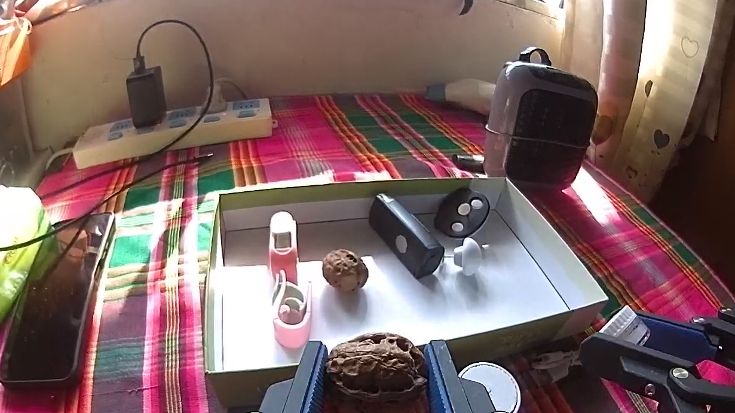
From the point of view of a person staring straight into this camera, is the power strip toward their left or right?
A: right
B: left
A
In OpenGL-style texture coordinates with v = 0 at the bottom of the image, which has the greater v, the walnut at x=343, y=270 or the power strip?
A: the power strip
B: the walnut
A
Relative to the walnut, does the power strip belong to the background or the foreground of the shot?
A: the background
B: the foreground
A
If a fog effect that thickens with distance were added to this image, which of the walnut or the power strip would look more washed out?
A: the walnut
B: the power strip
B
